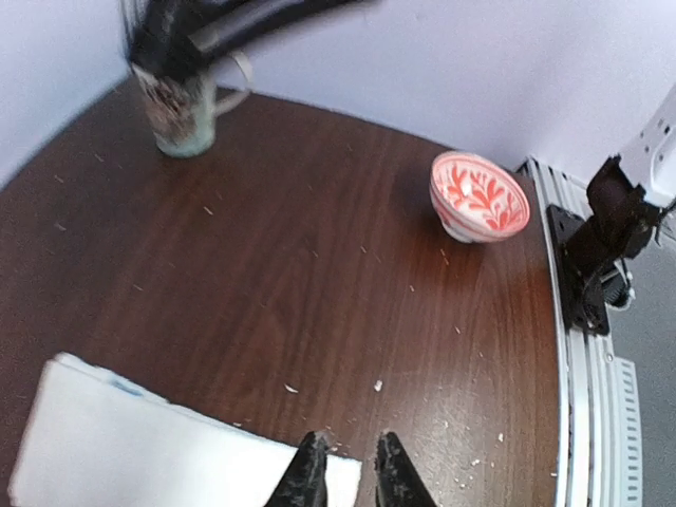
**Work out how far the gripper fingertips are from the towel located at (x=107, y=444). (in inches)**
8.1

